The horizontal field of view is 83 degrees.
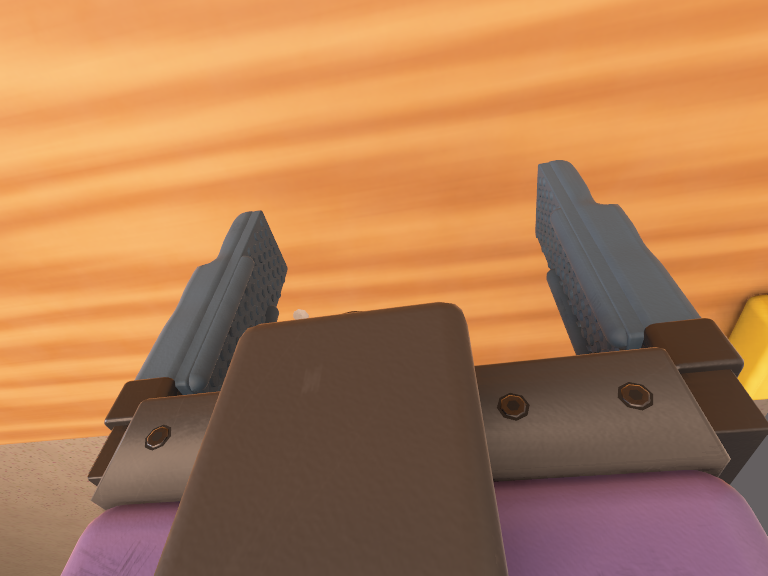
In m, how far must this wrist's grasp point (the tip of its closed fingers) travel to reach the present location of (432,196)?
0.18

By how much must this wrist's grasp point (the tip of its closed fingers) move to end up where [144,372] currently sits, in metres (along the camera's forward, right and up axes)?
(-0.053, -0.063, -0.044)

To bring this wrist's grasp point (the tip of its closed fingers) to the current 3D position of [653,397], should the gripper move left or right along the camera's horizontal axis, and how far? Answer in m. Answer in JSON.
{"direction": "right", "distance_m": 0.034}

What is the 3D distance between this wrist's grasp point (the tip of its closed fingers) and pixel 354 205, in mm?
185

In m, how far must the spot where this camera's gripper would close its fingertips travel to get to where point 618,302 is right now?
0.08

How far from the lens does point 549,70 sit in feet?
0.88

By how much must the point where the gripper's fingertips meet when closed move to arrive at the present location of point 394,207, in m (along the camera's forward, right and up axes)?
(0.179, 0.002, 0.038)

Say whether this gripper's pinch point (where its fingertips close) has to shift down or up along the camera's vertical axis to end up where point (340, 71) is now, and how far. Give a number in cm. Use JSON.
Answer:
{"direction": "up", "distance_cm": 11.1}

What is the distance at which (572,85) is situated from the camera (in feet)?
0.89

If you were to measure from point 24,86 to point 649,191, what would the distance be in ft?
1.43

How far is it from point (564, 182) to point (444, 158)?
19.0 cm

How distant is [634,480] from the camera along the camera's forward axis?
56mm

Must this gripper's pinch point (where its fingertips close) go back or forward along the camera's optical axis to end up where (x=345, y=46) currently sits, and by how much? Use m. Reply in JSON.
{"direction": "forward", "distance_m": 0.105}

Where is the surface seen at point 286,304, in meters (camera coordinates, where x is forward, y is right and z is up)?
(0.409, -0.092, -0.016)

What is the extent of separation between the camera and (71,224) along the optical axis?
35.4 cm

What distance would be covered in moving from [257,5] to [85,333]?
371 mm

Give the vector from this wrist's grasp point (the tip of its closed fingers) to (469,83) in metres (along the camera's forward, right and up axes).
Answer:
(0.117, 0.048, 0.105)

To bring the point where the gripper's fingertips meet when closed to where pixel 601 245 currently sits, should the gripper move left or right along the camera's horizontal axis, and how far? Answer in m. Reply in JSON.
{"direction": "right", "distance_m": 0.047}

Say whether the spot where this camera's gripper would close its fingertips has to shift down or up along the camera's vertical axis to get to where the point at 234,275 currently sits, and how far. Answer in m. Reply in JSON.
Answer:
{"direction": "down", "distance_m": 0.021}

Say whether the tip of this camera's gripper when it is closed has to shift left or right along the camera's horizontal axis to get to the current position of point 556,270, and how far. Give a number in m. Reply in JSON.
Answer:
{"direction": "right", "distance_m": 0.047}
